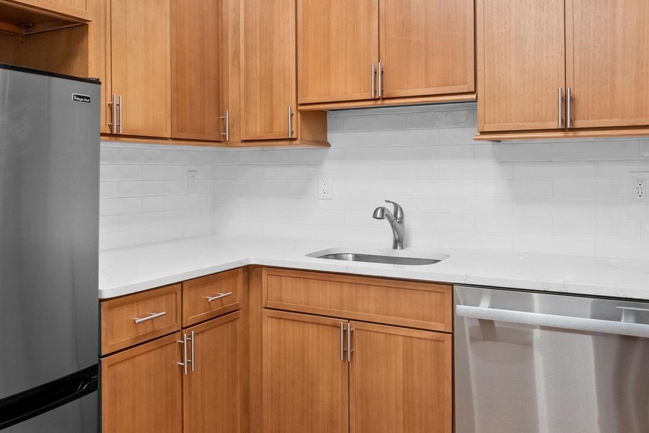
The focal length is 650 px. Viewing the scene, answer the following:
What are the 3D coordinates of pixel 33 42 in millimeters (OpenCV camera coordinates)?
(-982, -587, 2073)

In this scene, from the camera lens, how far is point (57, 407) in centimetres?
180

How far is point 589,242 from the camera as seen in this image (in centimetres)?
279

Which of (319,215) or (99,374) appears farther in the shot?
(319,215)

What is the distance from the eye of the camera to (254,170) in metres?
3.48

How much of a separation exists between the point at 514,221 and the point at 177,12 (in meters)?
1.73

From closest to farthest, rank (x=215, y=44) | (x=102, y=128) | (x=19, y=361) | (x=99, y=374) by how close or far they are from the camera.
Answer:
(x=19, y=361) → (x=99, y=374) → (x=102, y=128) → (x=215, y=44)

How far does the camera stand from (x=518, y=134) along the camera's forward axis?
8.55 feet

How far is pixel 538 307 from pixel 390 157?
112cm

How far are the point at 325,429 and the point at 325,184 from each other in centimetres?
118

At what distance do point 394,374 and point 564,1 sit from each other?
1529 mm

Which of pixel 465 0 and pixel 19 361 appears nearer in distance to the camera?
pixel 19 361

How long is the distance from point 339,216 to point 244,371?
0.91 metres

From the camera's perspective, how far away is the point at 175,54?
278 cm

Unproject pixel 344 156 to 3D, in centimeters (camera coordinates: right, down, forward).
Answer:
(8, -30, 324)

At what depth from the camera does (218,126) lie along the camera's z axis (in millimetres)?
3104

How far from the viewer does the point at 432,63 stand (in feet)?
8.97

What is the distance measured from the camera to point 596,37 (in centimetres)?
244

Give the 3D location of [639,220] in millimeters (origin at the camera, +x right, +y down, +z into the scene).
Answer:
(1220, 4, 2706)

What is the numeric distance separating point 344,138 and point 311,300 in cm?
93

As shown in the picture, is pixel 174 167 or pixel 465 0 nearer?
pixel 465 0

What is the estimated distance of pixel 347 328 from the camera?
260 centimetres

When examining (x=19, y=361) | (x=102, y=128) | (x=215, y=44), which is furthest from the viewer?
(x=215, y=44)
